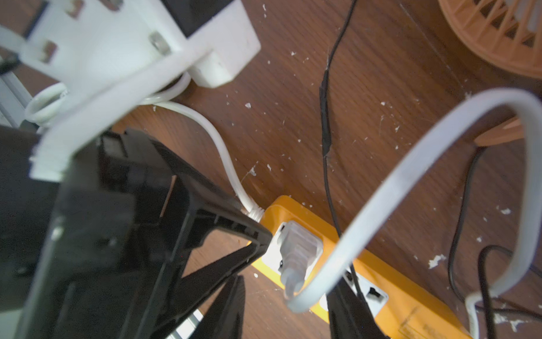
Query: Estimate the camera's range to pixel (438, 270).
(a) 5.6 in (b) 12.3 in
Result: (a) 5.6 in
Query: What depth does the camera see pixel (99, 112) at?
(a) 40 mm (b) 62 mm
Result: (b) 62 mm
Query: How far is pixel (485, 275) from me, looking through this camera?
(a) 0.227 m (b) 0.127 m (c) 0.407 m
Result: (b) 0.127 m
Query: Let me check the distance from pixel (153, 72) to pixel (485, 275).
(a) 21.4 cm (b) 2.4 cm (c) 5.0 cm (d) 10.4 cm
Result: (a) 21.4 cm
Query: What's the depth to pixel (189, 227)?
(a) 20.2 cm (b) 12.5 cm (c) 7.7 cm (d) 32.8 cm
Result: (c) 7.7 cm
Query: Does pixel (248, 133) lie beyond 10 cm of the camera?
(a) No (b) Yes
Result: (b) Yes
